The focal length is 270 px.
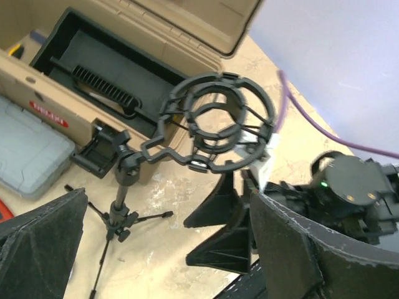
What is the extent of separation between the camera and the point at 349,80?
728 millimetres

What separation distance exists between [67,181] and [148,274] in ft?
0.72

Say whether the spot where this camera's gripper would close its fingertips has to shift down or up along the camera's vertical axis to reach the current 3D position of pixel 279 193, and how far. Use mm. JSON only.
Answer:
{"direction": "down", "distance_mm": 30}

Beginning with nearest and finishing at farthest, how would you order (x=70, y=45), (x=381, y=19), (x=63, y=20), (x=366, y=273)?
(x=366, y=273), (x=63, y=20), (x=70, y=45), (x=381, y=19)

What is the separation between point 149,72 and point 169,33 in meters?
0.10

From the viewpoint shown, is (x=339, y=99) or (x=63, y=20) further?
(x=339, y=99)

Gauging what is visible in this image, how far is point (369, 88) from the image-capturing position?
27.49 inches

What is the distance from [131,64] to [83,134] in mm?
184

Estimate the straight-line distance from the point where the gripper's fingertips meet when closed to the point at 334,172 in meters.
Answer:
0.21

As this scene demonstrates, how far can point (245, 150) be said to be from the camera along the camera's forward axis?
306 mm

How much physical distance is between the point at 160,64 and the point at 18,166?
30.6 cm

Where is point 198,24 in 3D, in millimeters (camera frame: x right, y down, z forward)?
(-4, -233, 498)

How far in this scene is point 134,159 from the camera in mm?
224

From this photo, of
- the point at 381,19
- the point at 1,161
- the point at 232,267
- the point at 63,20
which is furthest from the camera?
the point at 381,19

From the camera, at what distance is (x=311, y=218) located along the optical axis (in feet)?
1.10

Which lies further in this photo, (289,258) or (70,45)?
(70,45)

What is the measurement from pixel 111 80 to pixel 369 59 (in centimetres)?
61.3

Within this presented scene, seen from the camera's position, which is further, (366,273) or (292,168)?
(292,168)

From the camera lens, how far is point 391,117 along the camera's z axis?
2.252 ft

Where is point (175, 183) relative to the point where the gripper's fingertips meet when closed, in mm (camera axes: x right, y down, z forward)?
(-33, 42, 397)

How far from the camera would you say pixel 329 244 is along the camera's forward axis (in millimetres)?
81

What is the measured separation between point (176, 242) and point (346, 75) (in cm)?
61.3

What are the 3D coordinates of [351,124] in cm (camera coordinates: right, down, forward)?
(42.5, -6.9, 77.2)

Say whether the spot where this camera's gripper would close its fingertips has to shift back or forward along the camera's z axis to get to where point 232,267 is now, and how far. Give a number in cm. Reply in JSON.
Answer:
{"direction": "forward", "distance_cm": 18.5}

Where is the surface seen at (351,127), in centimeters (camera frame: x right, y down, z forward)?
(42.6, -6.2, 77.5)

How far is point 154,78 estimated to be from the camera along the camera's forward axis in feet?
1.81

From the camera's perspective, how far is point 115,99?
0.49 m
